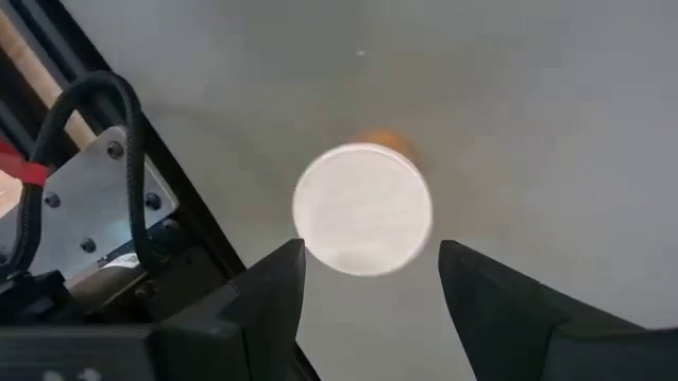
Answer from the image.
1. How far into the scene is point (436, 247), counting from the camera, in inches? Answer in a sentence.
Looking through the camera, point (436, 247) is about 6.9 in away.
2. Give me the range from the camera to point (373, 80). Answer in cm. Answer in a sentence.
The depth of point (373, 80) is 15.7 cm.
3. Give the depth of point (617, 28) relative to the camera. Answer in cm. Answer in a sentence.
Relative to the camera, point (617, 28) sits at a depth of 13.4 cm.
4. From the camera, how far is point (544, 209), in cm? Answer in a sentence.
Relative to the camera, point (544, 209) sits at a depth of 16.0 cm.
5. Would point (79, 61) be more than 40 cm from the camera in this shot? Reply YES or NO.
NO
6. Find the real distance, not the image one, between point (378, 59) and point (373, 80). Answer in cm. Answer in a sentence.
A string stretched from point (378, 59) to point (373, 80) would measure 0.9 cm.
